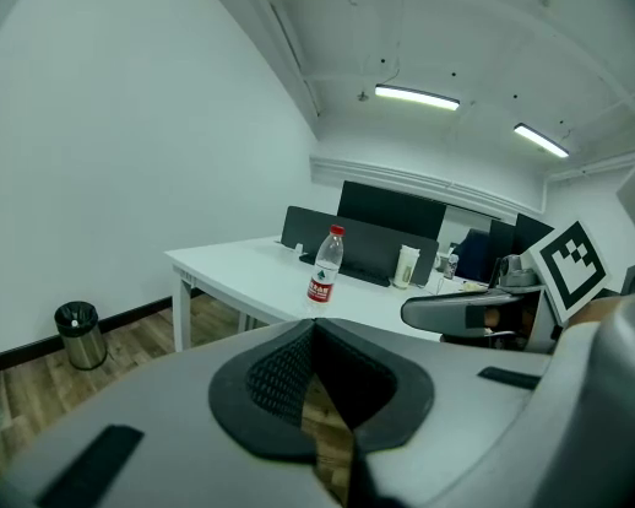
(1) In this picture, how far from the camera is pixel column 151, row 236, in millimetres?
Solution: Close to 996 mm.
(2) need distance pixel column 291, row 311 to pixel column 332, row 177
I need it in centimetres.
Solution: It comes to 361.0 cm.
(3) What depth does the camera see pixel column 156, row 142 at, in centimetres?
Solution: About 79.8 cm.
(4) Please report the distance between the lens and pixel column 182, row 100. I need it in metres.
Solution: Somewhere near 0.812 m.
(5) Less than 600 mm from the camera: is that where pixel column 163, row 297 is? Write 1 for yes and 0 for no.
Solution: 0
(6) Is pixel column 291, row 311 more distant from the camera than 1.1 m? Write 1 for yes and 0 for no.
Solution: 0
